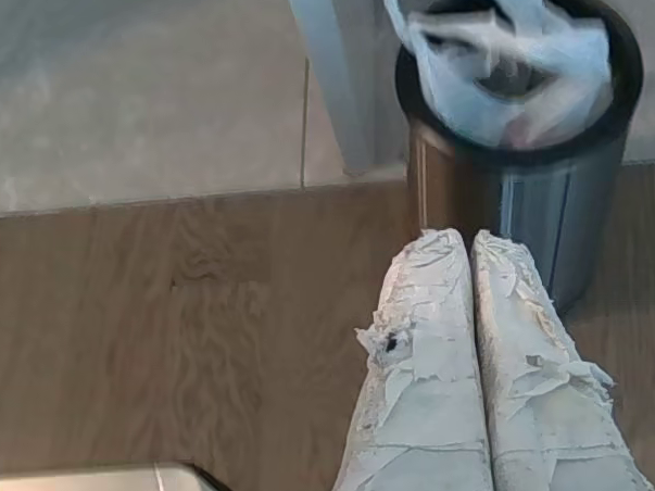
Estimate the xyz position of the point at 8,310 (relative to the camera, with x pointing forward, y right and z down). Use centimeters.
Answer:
(99.5, -43.1, 9.1)

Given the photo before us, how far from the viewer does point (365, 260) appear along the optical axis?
92.1 cm

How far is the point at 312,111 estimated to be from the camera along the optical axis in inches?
41.59

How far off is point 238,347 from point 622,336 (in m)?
0.478

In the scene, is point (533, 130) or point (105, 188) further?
point (105, 188)

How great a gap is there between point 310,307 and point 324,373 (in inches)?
3.57

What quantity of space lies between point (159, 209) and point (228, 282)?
0.165 m

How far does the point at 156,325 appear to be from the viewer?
3.078 ft

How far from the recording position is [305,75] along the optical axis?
42.98 inches

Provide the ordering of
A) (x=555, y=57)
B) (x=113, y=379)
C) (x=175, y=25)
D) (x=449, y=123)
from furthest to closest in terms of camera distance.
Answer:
1. (x=175, y=25)
2. (x=113, y=379)
3. (x=449, y=123)
4. (x=555, y=57)

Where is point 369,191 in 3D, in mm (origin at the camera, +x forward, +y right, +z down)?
(969, 59, -71)

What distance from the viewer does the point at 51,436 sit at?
89.6 cm

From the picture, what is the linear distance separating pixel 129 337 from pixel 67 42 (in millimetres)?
558

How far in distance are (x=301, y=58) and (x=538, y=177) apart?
62.9cm

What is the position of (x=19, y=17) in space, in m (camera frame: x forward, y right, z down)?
(1.277, -0.518, -0.381)

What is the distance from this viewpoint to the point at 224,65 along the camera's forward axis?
113.2 cm

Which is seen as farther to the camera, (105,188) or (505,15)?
(105,188)

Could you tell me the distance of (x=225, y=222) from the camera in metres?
0.992

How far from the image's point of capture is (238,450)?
83.9 centimetres

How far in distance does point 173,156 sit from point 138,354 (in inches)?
12.00

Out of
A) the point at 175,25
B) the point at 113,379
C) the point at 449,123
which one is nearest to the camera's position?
the point at 449,123

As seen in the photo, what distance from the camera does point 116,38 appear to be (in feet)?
3.957

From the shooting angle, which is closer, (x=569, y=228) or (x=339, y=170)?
(x=569, y=228)
